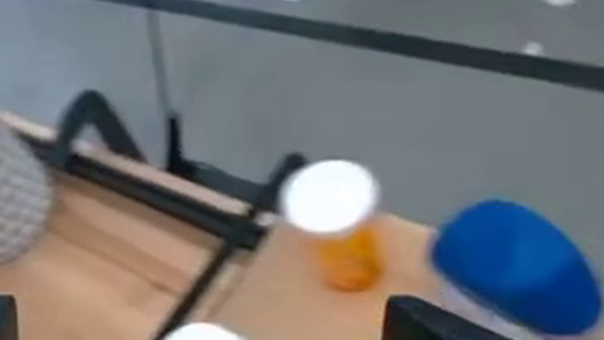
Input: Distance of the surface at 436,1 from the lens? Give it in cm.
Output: 209 cm, roughly.
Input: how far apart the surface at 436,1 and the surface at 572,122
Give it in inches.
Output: Around 22 in.
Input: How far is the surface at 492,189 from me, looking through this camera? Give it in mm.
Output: The camera is 1646 mm from the surface at 492,189.
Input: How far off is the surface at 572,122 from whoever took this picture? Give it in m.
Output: Close to 1.72 m.
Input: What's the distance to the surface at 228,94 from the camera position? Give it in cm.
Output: Somewhere near 205 cm.
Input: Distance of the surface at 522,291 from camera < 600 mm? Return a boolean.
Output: True
